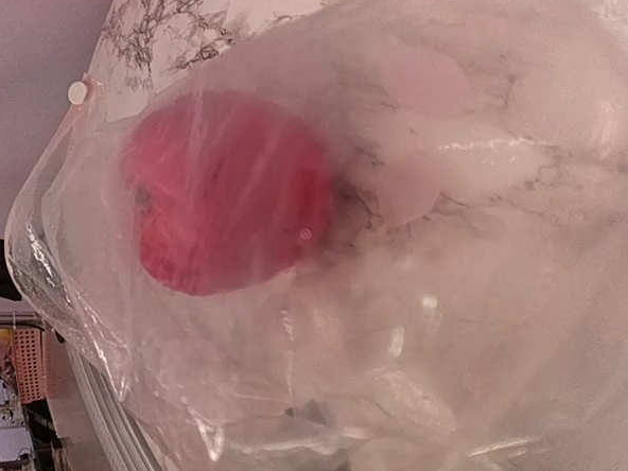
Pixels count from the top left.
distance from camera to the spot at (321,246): 0.14 meters
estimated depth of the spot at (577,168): 0.09 meters
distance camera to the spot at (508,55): 0.10 meters
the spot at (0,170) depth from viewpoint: 0.52 meters
